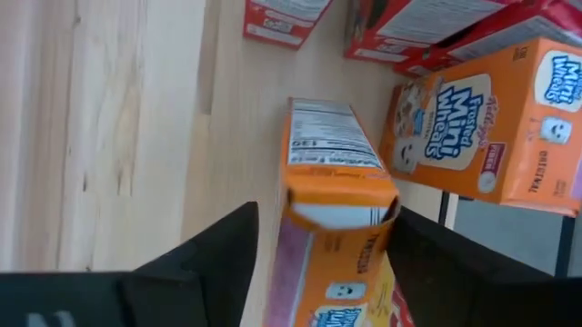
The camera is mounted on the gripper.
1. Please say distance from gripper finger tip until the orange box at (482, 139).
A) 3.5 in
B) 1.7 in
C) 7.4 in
A) 3.5 in
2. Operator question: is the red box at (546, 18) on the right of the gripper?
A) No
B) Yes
B) Yes
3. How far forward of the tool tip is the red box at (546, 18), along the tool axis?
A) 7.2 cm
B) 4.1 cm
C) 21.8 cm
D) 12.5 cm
B) 4.1 cm
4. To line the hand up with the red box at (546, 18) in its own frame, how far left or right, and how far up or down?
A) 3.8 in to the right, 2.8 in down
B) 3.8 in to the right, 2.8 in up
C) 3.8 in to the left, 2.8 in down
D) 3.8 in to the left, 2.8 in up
B) 3.8 in to the right, 2.8 in up
